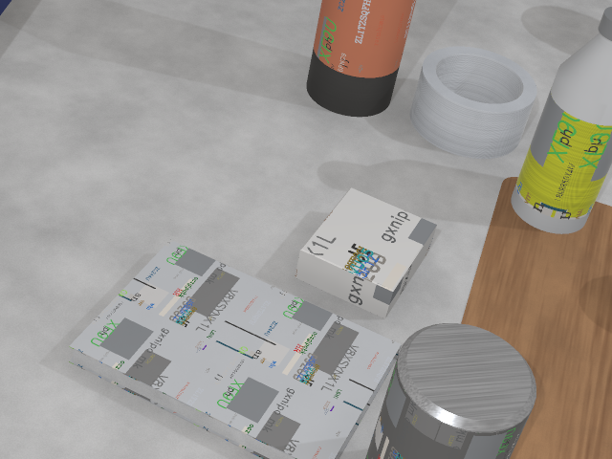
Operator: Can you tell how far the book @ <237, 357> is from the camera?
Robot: 65.8 cm
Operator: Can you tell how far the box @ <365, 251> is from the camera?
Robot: 73.2 cm
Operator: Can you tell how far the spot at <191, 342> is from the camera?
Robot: 66.1 cm
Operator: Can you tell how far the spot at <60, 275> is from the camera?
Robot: 70.8 cm
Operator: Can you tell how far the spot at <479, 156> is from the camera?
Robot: 88.6 cm
